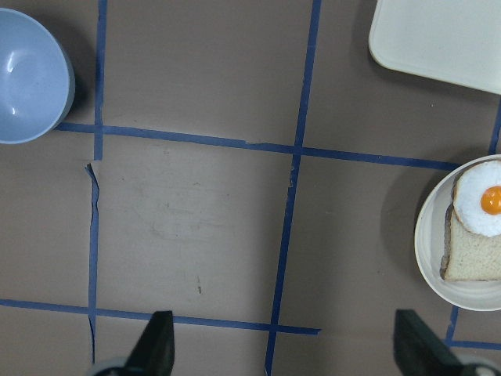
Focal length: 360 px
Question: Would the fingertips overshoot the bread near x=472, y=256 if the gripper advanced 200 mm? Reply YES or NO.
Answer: NO.

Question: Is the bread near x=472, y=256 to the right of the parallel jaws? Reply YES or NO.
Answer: YES.

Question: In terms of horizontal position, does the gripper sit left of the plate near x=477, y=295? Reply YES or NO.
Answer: YES.

